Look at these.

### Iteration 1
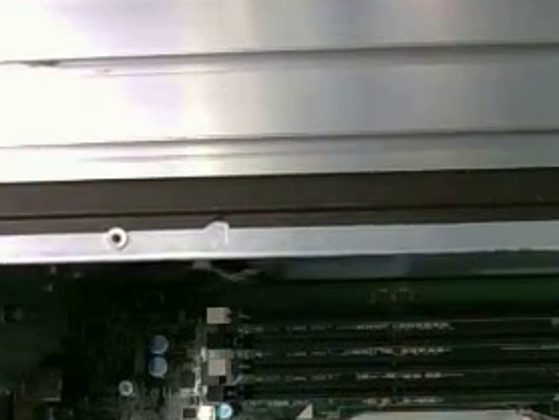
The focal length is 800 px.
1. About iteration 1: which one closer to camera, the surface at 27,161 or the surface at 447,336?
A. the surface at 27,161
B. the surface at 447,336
B. the surface at 447,336
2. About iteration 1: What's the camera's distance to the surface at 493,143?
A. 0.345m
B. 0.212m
A. 0.345m

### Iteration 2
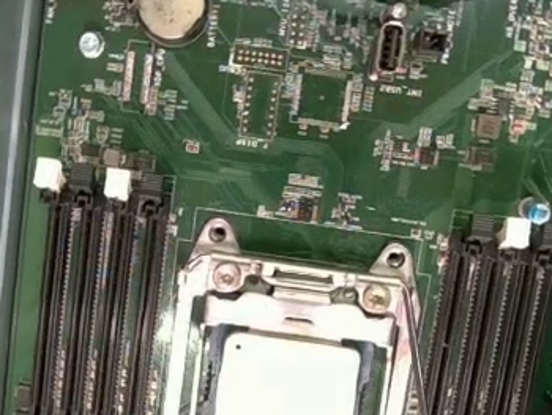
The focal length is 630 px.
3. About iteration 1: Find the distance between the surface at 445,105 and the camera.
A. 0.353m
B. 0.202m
A. 0.353m
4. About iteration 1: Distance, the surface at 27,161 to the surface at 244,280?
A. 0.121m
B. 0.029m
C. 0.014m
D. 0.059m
A. 0.121m
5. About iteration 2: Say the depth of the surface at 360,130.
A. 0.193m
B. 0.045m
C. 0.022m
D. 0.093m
A. 0.193m
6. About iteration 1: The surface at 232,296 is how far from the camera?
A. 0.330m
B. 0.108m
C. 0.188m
A. 0.330m
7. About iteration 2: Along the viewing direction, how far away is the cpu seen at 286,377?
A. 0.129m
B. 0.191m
B. 0.191m
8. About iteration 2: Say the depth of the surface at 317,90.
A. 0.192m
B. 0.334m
A. 0.192m
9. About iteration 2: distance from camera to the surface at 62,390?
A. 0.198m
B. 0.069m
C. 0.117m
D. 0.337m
A. 0.198m
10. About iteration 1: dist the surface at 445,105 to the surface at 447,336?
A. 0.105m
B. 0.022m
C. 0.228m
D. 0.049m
A. 0.105m
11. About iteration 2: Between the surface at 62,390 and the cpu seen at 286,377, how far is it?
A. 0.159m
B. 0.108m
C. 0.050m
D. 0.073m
D. 0.073m
